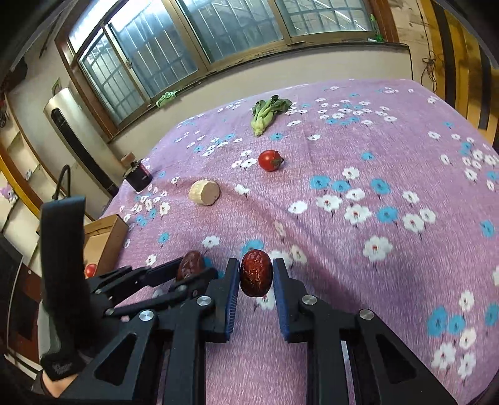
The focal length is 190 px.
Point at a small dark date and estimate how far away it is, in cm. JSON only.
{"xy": [255, 264], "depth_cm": 11.0}
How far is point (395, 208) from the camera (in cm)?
15.2
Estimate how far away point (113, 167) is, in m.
1.542
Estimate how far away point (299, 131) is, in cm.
30.3
